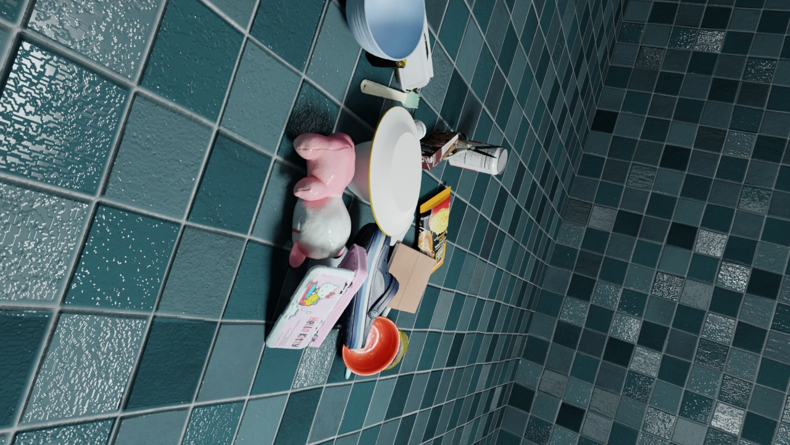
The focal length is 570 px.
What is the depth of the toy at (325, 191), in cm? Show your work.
Edges: (325, 135), (320, 259)
Physical span across the line of sight ≈ 19.5 cm
Span in pixels = √((325 - 320)² + (259 - 135)²) = 124 px
Distance = focal length × physical span / span in pixels = 570 × 19.5 / 124 = 89.6 cm
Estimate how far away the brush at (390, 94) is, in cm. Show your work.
Edges: (360, 87), (419, 101)
Physical span across the line of sight ≈ 11.4 cm
Span in pixels = √((419 - 360)² + (101 - 87)²) = 61 px
Distance = focal length × physical span / span in pixels = 570 × 11.4 / 61 = 106.5 cm
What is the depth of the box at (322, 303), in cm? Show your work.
Edges: (356, 244), (284, 349)
Physical span across the line of sight ≈ 20.6 cm
Span in pixels = √((356 - 284)² + (349 - 244)²) = 127 px
Distance = focal length × physical span / span in pixels = 570 × 20.6 / 127 = 92.5 cm
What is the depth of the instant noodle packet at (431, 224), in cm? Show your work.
Edges: (442, 189), (433, 272)
Physical span across the line of sight ≈ 20.5 cm
Span in pixels = √((442 - 433)² + (272 - 189)²) = 83 px
Distance = focal length × physical span / span in pixels = 570 × 20.5 / 83 = 140.8 cm
